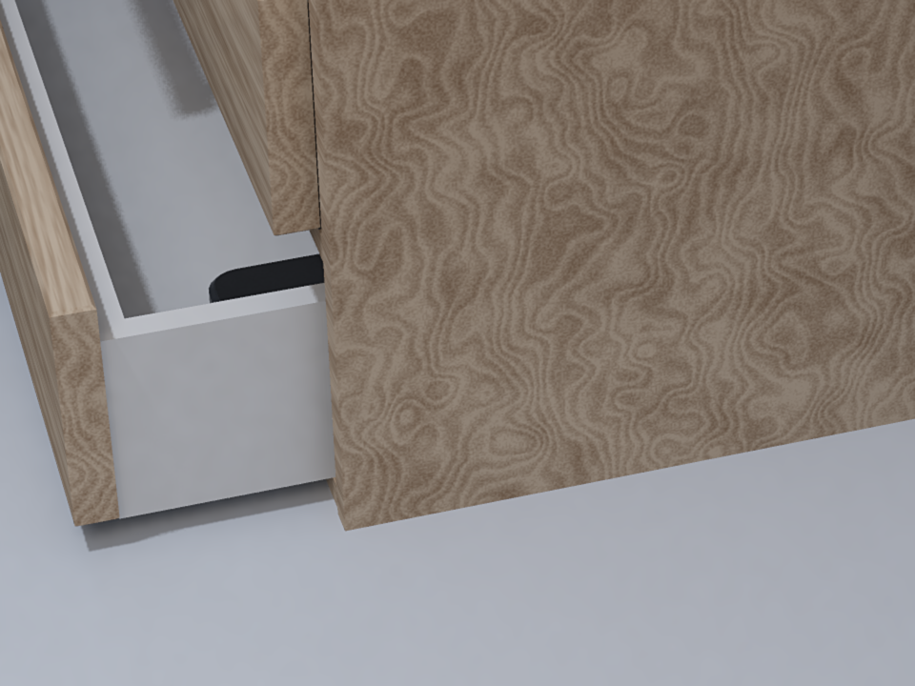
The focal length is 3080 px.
the depth at pixel column 803, row 445?
a. 845 mm b. 545 mm c. 1311 mm
a. 845 mm
At what distance from the camera does pixel column 491, row 39 appear?
a. 499 mm b. 745 mm c. 1112 mm
b. 745 mm
I want to know how far pixel column 532, row 267 is from the camera.
a. 787 mm b. 527 mm c. 1177 mm d. 352 mm
a. 787 mm
Compute the depth of pixel column 477, row 180 in camera coordinates.
a. 1789 mm b. 1171 mm c. 767 mm
c. 767 mm
If I'm looking through this camera, how far away is pixel column 28, row 533?
a. 822 mm b. 375 mm
a. 822 mm
camera to pixel column 769, row 122 distance pls
a. 1622 mm b. 782 mm c. 3363 mm d. 6974 mm
b. 782 mm
